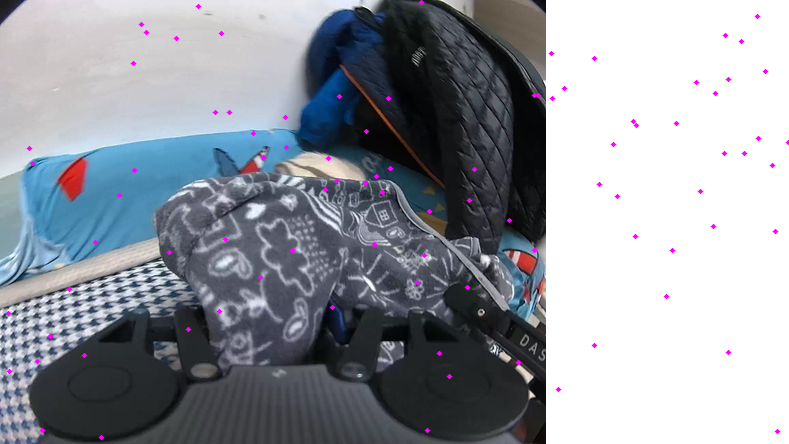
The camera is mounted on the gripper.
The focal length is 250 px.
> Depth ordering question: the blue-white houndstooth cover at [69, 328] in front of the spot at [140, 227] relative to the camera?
yes
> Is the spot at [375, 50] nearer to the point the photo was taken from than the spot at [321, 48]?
yes
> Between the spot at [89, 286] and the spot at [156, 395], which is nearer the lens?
spot at [156, 395]
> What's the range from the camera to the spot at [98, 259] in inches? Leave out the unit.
12.9
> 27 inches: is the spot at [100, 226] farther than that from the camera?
no
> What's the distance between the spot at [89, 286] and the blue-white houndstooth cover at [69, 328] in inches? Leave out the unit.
3.1
